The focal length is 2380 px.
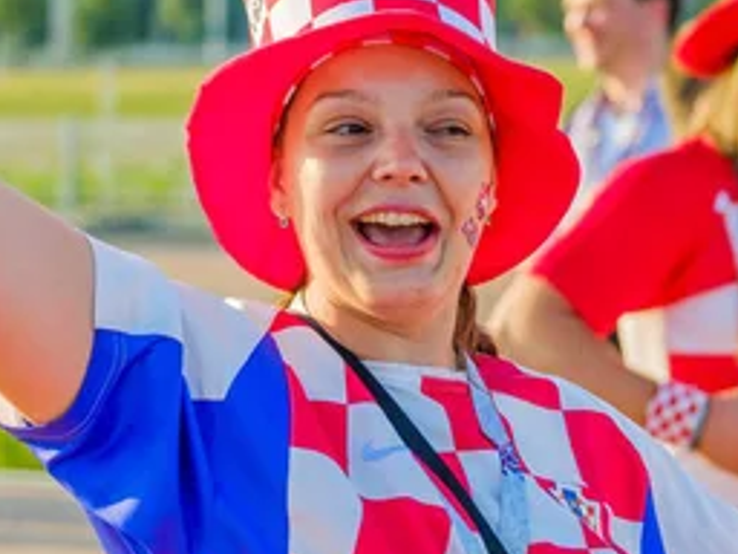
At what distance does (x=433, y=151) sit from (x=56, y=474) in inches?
21.0

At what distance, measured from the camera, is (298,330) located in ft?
8.07

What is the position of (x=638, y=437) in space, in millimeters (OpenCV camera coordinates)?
(302, 179, 2664)

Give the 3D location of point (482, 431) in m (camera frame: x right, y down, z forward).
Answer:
(0.12, 0.16, 2.48)

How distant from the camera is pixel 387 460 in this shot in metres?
2.37

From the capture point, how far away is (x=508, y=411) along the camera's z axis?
2.56 metres

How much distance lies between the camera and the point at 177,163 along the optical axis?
32.4m

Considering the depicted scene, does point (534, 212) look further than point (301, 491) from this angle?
Yes

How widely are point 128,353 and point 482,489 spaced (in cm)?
41

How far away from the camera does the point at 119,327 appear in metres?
2.25

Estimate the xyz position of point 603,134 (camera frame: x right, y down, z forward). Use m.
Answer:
(0.73, -0.44, 7.41)

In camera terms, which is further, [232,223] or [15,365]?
[232,223]

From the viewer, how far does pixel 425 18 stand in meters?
2.46

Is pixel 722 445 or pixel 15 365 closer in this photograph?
pixel 15 365

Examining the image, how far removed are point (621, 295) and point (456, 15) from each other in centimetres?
204

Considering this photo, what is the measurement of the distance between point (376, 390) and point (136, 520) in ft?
1.05

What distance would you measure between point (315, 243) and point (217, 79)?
20cm

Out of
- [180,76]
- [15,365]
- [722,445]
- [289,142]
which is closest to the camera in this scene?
[15,365]

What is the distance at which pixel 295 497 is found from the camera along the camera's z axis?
231 cm

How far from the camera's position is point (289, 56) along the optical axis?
8.17ft

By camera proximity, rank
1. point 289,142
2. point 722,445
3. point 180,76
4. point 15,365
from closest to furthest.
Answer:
1. point 15,365
2. point 289,142
3. point 722,445
4. point 180,76

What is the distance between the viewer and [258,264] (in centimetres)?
272

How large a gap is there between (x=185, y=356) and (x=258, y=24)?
484 mm
